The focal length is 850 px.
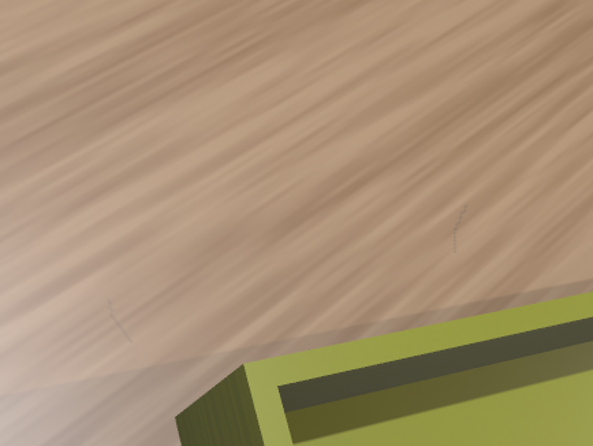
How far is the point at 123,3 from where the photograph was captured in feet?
0.581

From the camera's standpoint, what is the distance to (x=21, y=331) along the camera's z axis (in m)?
0.144

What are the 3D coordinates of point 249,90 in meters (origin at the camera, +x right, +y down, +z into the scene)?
(-0.010, -0.028, 0.180)

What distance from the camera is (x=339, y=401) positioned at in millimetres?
157

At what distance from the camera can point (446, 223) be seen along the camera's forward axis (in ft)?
0.605

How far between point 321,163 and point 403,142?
2.1 centimetres

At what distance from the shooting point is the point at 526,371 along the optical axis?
174 mm

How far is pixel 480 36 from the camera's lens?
0.209 meters

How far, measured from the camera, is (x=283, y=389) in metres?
0.118

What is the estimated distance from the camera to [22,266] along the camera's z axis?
14.8cm

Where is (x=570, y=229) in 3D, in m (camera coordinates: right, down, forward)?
(0.062, 0.001, 0.196)

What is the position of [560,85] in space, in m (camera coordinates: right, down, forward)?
(0.065, -0.034, 0.212)

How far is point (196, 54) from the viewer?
0.178 metres
